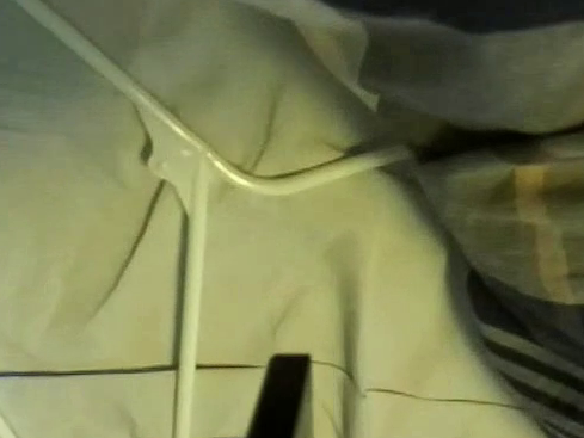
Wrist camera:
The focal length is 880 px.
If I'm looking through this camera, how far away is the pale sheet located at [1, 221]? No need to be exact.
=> Roughly 35 cm.
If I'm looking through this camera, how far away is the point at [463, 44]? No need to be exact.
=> Roughly 21 cm.
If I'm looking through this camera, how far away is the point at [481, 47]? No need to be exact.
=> Roughly 21 cm.
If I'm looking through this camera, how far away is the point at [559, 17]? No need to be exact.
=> Roughly 20 cm.
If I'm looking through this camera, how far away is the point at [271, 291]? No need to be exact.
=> Roughly 37 cm.
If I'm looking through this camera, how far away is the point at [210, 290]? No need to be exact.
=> Roughly 37 cm.
